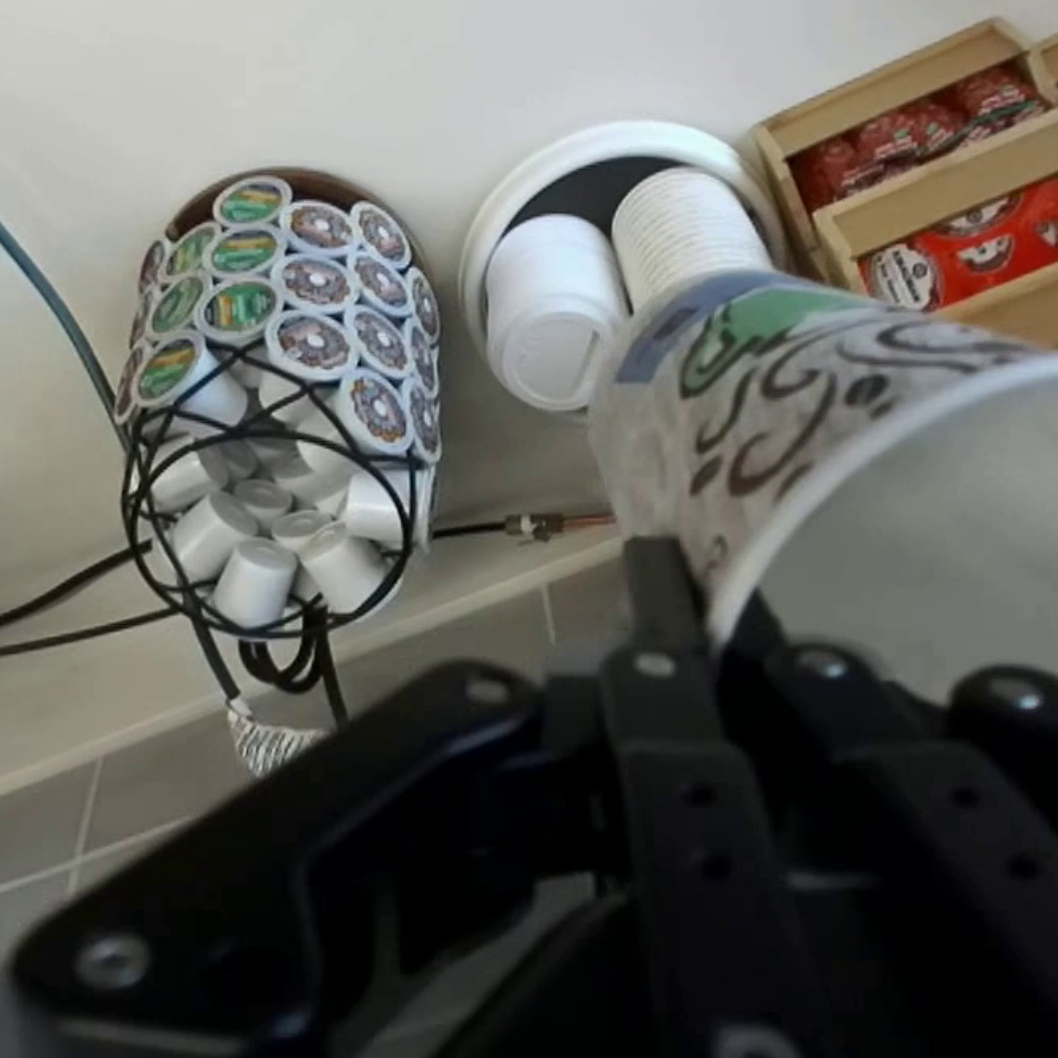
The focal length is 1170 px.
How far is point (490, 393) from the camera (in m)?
0.886
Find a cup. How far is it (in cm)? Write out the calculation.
Position in the image: (220, 524)
Edges: (178, 563), (242, 506)
Apparent size = √((242 - 178)² + (563 - 506)²) = 86 px
Real size ≈ 4.9 cm
Distance = focal length × real size / apparent size = 1170 × 4.9 / 86 = 66.7 cm
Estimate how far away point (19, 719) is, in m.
1.003
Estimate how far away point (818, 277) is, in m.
0.736
